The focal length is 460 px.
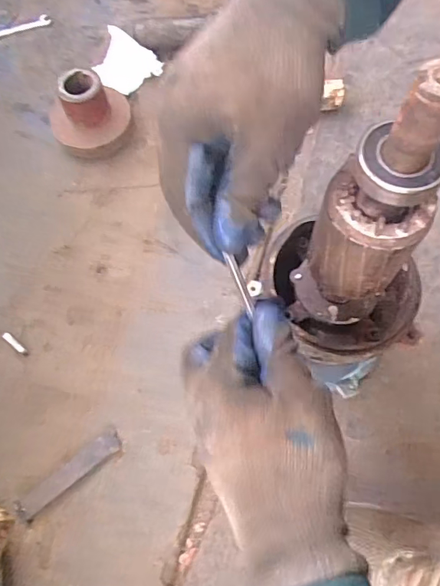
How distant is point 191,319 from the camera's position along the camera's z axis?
0.570 m

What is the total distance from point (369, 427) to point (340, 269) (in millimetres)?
268

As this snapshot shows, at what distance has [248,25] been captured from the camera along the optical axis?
0.230 meters

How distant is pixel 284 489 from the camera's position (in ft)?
0.741

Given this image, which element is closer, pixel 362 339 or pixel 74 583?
pixel 362 339

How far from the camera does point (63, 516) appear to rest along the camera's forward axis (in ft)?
1.630

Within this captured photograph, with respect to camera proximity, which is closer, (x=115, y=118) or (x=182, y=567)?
(x=182, y=567)

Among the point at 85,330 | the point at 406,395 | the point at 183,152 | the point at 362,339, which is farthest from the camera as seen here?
the point at 85,330

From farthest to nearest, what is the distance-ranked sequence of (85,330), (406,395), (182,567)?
1. (85,330)
2. (406,395)
3. (182,567)

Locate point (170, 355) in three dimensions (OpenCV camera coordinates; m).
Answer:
(-0.060, 0.076, 0.557)

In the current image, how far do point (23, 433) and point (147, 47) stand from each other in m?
0.582

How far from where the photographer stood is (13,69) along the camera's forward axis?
0.751 metres

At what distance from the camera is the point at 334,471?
23.7cm

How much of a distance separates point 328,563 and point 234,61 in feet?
0.790

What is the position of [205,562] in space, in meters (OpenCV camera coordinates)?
(-0.015, 0.278, 0.477)

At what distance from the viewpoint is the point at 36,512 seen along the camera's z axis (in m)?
0.495

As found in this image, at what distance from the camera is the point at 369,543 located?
0.417 m

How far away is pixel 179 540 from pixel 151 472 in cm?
7.5

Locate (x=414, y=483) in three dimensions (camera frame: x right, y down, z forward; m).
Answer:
(0.209, 0.204, 0.495)

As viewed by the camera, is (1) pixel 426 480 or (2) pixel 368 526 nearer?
(2) pixel 368 526

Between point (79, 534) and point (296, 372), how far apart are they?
0.362m

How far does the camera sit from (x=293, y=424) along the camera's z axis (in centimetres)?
24.0

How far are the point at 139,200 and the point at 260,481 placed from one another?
0.486 meters
